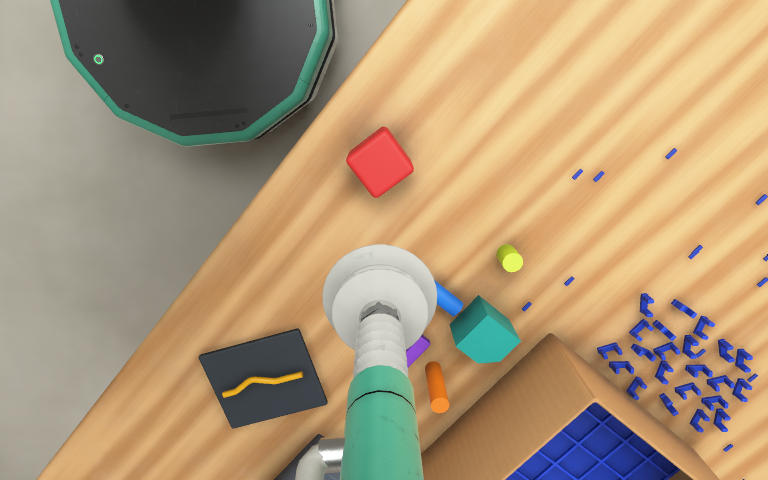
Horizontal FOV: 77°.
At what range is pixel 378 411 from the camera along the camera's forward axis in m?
0.111

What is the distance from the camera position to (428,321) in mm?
191

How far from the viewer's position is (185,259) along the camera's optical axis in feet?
4.533

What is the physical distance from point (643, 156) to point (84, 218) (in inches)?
54.18

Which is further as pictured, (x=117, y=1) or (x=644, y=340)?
(x=117, y=1)

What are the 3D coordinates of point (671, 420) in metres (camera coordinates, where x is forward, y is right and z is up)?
(0.678, 0.404, -0.254)

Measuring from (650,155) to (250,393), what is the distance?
0.582 meters

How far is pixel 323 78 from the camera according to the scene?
1.232 meters

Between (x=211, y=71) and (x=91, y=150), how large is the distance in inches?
20.73

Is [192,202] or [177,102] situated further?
[192,202]

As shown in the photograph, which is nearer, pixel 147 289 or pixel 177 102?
pixel 177 102

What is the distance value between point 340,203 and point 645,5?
1.289ft

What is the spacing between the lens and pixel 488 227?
587 mm

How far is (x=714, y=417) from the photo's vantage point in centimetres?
67.7

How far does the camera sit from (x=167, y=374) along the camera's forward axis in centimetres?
64.6

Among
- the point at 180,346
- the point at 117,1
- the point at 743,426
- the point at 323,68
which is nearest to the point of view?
the point at 180,346

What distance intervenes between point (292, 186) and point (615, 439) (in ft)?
1.840

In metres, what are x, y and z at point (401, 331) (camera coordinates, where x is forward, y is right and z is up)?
(0.161, 0.006, -0.030)

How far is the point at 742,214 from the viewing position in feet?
1.919

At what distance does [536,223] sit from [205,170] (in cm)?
99.3

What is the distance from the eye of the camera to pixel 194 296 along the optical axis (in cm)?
61.1

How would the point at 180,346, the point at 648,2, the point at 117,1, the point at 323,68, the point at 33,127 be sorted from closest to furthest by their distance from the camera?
the point at 648,2 → the point at 180,346 → the point at 117,1 → the point at 323,68 → the point at 33,127

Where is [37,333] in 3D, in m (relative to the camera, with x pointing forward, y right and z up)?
(1.450, -1.041, -0.281)
